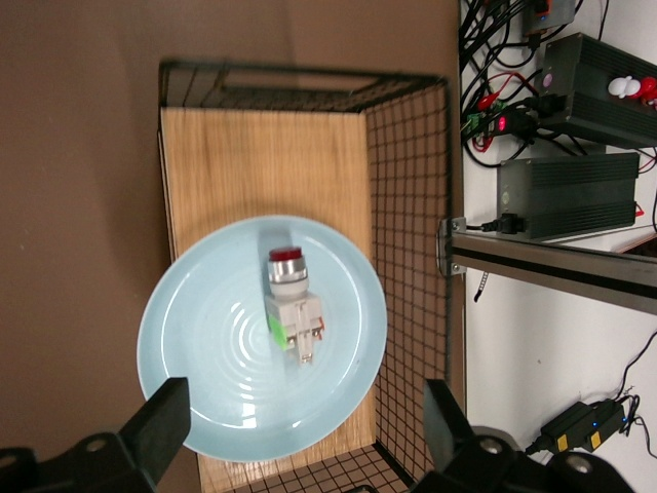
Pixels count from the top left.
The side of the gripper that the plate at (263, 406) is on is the left.
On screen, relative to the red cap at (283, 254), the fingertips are lower.
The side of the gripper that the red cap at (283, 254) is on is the left.
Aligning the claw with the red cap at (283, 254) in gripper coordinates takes 0.9in left and 2.0in up.
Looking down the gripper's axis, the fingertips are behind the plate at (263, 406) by 5.4in.
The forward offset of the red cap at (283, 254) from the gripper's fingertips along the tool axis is 4.5in.
